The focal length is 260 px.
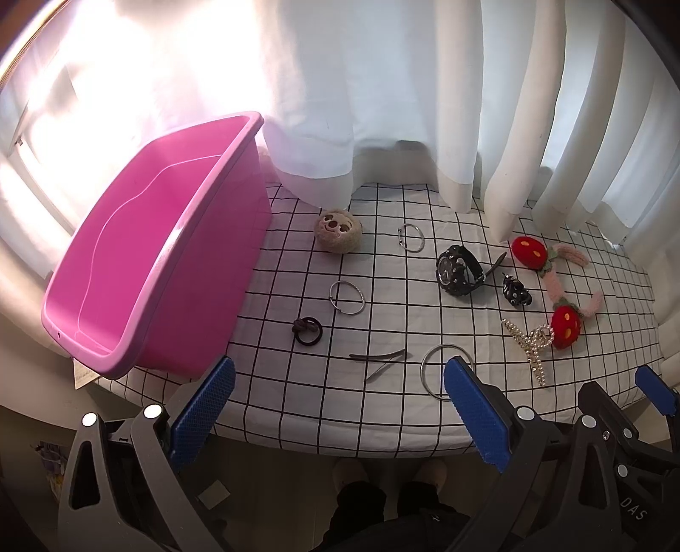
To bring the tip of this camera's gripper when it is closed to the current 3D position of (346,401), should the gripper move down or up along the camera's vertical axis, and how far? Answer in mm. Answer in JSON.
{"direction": "down", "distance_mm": 103}

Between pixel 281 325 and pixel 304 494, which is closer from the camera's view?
pixel 281 325

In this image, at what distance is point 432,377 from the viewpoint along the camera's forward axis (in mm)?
292

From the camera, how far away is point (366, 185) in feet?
1.51

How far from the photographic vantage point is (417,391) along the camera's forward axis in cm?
28.6

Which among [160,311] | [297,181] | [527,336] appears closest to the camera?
[160,311]

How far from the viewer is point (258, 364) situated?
314 millimetres

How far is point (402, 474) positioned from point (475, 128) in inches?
43.37

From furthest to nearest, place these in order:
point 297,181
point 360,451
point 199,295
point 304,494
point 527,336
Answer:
1. point 304,494
2. point 297,181
3. point 527,336
4. point 360,451
5. point 199,295

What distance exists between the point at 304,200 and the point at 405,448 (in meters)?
0.41

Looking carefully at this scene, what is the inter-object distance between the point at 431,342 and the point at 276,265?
246 millimetres

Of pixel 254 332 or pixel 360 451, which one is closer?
pixel 360 451

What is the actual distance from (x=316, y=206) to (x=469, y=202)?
267 millimetres

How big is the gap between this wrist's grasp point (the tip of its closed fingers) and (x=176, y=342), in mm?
170

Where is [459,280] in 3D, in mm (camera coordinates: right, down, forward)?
(152, -6, 309)

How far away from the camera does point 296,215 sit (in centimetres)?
43.1

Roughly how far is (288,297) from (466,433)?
0.972ft

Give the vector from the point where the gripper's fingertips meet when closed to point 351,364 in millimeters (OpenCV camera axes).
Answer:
(14, 63, 178)

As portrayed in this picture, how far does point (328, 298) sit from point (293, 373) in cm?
11.1

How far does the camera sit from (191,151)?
0.34m

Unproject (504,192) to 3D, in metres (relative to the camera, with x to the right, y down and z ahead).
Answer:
(0.242, -0.136, 0.311)

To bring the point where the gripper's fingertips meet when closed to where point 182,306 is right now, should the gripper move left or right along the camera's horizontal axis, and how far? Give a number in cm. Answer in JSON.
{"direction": "left", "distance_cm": 14.5}

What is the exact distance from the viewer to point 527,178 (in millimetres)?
262

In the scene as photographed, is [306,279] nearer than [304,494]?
Yes

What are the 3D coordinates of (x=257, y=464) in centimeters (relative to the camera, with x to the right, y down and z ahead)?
(-34.1, 74.8, 85.9)

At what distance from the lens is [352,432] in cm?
26.8

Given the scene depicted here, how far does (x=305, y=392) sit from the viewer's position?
0.29 metres
